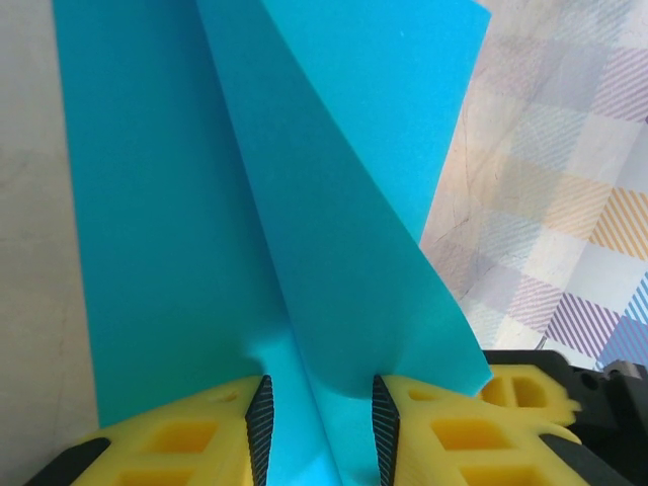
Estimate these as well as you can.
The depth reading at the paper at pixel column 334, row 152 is 2.7 inches.
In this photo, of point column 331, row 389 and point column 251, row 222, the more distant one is point column 331, row 389.
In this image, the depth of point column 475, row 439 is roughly 2.7 inches.
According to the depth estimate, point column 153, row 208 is 2.2 inches from the camera.
